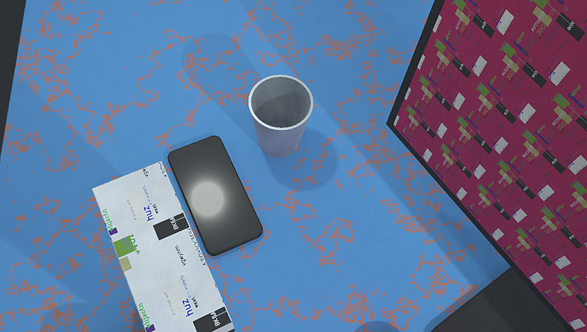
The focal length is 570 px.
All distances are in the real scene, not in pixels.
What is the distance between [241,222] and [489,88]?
34.5 centimetres

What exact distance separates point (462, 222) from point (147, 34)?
0.495m

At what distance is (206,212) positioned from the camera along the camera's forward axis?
0.680 meters

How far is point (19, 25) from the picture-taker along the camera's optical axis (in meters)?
1.844

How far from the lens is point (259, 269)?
0.662 metres

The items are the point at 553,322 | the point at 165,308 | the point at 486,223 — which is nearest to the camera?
the point at 165,308

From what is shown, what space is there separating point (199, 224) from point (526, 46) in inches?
16.69

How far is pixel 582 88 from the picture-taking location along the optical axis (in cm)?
36.0

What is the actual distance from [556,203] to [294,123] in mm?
363

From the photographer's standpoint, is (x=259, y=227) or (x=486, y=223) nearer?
(x=486, y=223)

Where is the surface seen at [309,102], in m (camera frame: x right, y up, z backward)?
(0.019, 0.074, -0.660)

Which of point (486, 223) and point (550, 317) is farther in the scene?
point (550, 317)

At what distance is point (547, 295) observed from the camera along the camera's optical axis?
518mm

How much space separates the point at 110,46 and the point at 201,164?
0.229 m

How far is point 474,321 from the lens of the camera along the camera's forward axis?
638 millimetres

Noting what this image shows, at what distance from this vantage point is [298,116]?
71.0cm

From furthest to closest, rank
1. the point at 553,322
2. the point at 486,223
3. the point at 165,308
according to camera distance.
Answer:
1. the point at 553,322
2. the point at 486,223
3. the point at 165,308

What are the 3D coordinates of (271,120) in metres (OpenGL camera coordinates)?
(-0.028, 0.059, -0.736)

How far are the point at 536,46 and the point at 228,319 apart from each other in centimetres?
28.7

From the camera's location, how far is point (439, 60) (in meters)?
0.469

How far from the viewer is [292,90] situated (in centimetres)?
68.3

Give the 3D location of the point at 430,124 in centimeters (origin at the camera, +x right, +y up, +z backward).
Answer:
(12.8, 3.9, -53.2)
